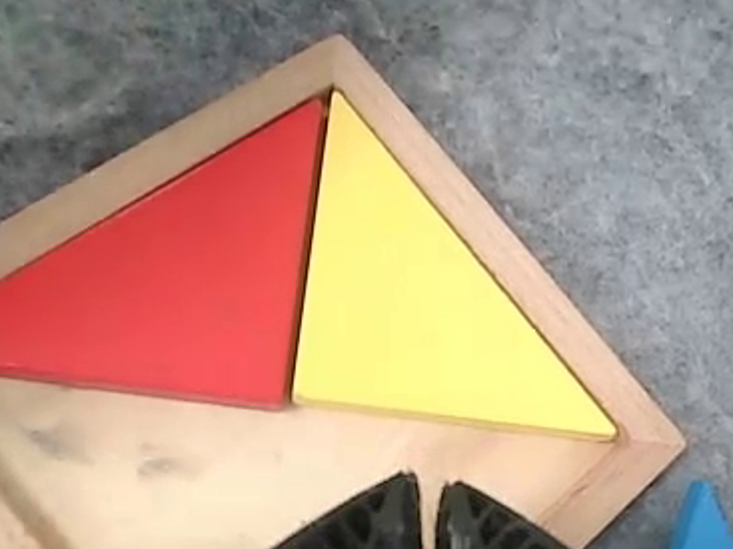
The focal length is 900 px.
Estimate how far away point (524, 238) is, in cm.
21.0
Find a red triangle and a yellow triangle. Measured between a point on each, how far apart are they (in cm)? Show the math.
Red triangle: pixel (172, 300), depth ~ 17.4 cm
Yellow triangle: pixel (412, 330), depth ~ 18.6 cm
Gap across the image ~ 4.5 cm
Depth gap = 18.6 - 17.4 = 1.2 cm
Distance = sqrt(gap across the image**2 + depth gap**2) = sqrt(4.5**2 + 1.2**2) = 4.7 cm
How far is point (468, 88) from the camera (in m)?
0.217
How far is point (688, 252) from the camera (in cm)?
22.2
